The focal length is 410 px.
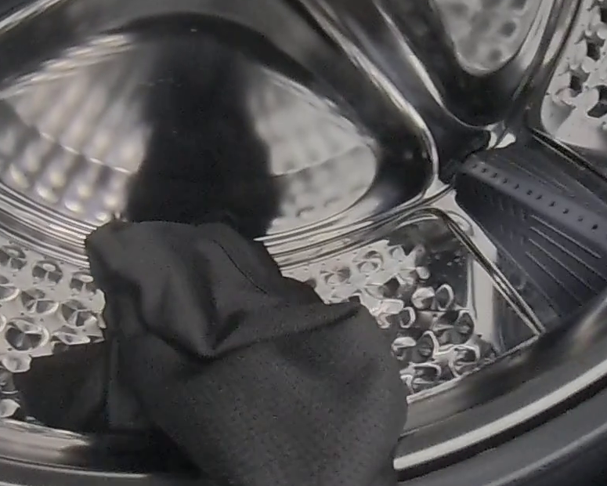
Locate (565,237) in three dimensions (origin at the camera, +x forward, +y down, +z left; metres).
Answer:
(0.206, -0.005, -0.146)

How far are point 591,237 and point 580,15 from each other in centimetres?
17.6

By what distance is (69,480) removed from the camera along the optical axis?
78mm

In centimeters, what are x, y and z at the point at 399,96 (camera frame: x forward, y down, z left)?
(28.3, -10.5, -6.9)

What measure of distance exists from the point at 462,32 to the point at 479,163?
9.6 cm

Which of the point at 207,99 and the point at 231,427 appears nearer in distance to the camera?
the point at 231,427

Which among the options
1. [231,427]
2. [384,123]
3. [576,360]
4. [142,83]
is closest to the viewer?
[231,427]

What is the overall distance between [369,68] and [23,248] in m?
0.27

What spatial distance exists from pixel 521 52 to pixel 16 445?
377 millimetres

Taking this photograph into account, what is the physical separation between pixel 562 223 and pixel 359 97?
0.506ft

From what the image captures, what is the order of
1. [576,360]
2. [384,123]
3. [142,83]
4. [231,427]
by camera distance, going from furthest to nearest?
[384,123]
[142,83]
[576,360]
[231,427]

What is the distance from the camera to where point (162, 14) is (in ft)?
0.70

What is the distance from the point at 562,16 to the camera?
0.25 meters

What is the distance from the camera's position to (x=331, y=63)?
10.07 inches

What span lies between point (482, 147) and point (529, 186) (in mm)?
89

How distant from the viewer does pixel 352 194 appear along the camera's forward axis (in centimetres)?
33.1

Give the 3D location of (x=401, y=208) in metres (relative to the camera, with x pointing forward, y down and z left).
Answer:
(0.341, -0.030, -0.083)

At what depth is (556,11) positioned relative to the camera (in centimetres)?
25.6

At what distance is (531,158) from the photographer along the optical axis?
26.8 cm

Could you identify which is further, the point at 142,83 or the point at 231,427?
the point at 142,83

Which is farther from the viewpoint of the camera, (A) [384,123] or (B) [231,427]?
(A) [384,123]

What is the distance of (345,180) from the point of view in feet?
1.06

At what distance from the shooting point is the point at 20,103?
8.98 inches
